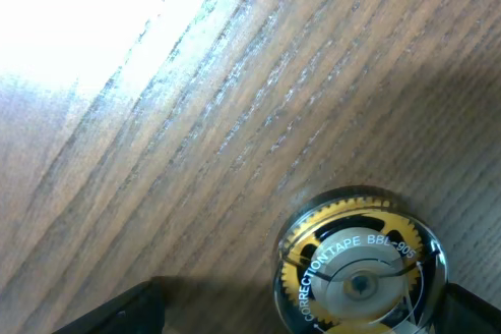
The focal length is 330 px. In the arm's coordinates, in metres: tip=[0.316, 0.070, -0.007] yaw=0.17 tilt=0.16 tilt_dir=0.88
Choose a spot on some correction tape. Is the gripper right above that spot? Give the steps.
Correction tape: pixel (361, 275)
Spot straight below the gripper: (293, 300)
Error right in the picture ≈ 0.018 m
Error up in the picture ≈ 0.010 m
Picture right, in the arm's axes = (cos(yaw), sin(yaw)) = (cos(0.17), sin(0.17)) = (0.986, 0.169)
Picture up, in the arm's axes = (-sin(yaw), cos(yaw)) = (-0.169, 0.986)
Move = error right × picture right + error up × picture up = 0.018 × (0.986, 0.169) + 0.010 × (-0.169, 0.986) = (0.016, 0.013) m
New position = tip + move = (0.316, 0.070) + (0.016, 0.013) = (0.332, 0.083) m
Distance to move = √(0.016² + 0.013²) = 0.021 m
Lined up (within 0.02 m)? 0.021 ≥ 0.02, so no
